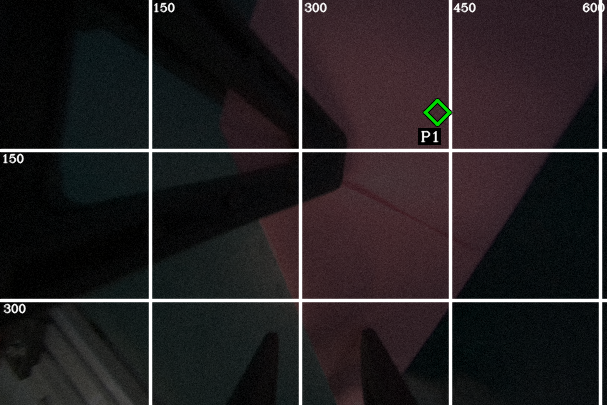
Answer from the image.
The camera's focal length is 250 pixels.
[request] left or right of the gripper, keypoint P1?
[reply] right
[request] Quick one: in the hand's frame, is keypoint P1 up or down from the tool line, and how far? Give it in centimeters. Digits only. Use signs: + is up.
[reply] 7.5
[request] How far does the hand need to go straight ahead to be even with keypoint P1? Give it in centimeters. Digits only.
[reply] 2.7
